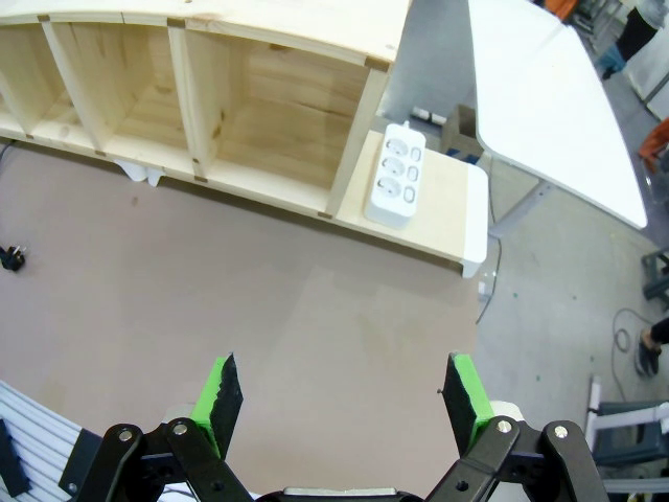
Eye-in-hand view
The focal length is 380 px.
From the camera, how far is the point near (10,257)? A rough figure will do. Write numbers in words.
forty-five centimetres
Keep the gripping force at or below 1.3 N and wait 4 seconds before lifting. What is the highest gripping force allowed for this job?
The highest gripping force allowed is 1.3 N.
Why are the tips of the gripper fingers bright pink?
They aren't pink; the gripper fingers are black and bright green.
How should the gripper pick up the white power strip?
Grip its long sides gently, keeping clear of the sockets.
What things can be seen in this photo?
There is a wooden shelf unit, a white power strip, a white-topped table, a black plug, some cables, parts of people in the background and a black and green gripper.
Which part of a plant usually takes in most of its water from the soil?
The roots
